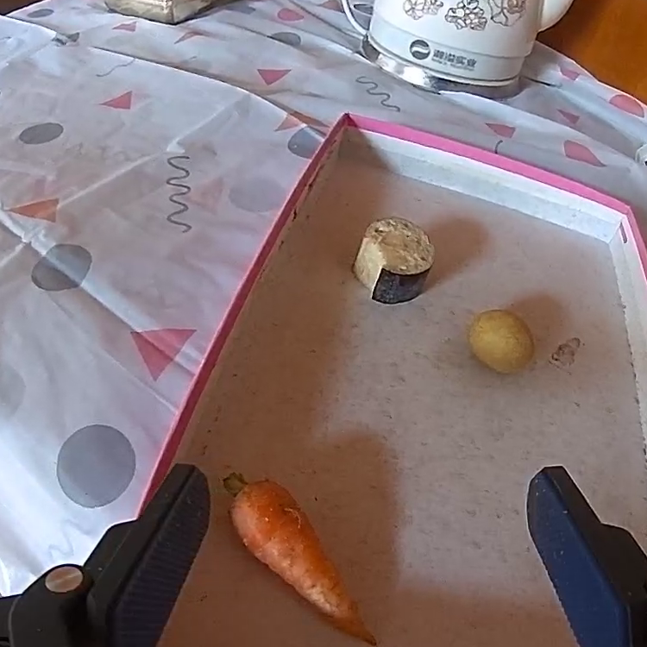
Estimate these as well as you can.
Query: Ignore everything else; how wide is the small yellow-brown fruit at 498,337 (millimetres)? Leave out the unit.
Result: 26
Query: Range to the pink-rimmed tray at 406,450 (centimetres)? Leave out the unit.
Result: 18.9
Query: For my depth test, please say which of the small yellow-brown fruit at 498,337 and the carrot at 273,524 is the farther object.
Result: small yellow-brown fruit
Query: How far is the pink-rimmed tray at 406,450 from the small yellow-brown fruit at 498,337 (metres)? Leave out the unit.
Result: 0.059
